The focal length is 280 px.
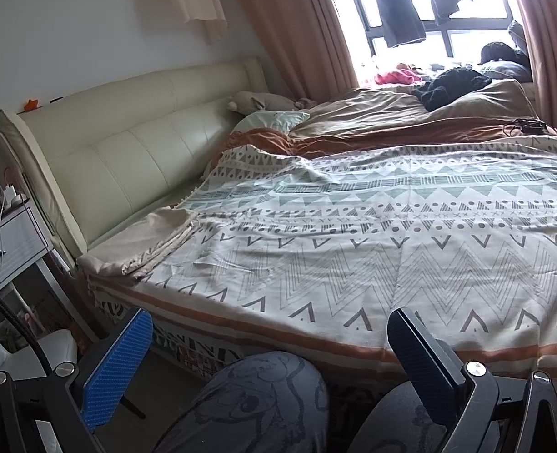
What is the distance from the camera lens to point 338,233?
0.603 meters

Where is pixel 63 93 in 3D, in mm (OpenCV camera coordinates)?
(-1001, -632, 932)

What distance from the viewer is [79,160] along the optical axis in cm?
89.7

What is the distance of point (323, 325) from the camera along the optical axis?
1.199ft

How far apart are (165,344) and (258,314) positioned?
357 millimetres

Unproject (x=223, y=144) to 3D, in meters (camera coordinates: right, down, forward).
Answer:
(-0.275, -0.418, 1.382)

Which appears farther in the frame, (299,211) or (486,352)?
(299,211)

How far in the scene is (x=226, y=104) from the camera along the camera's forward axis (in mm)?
1658

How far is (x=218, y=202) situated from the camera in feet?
3.257

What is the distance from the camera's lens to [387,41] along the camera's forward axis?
1681 mm

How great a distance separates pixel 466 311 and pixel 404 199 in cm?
41.6

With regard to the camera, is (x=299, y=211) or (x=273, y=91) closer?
(x=299, y=211)

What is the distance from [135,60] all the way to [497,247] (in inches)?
68.92

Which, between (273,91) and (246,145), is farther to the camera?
(273,91)

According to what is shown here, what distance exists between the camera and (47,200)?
732 millimetres

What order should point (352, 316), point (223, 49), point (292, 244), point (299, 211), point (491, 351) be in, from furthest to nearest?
point (223, 49)
point (299, 211)
point (292, 244)
point (352, 316)
point (491, 351)

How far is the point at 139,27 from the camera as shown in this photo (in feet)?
3.938

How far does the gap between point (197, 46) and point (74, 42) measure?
0.909 meters

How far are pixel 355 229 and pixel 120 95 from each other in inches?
46.99

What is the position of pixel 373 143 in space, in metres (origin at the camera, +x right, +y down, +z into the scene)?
(0.411, -0.360, 1.140)

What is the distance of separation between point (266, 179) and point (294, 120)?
52.4cm

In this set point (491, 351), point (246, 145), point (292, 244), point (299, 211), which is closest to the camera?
point (491, 351)

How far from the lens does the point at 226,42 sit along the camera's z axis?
1844 millimetres
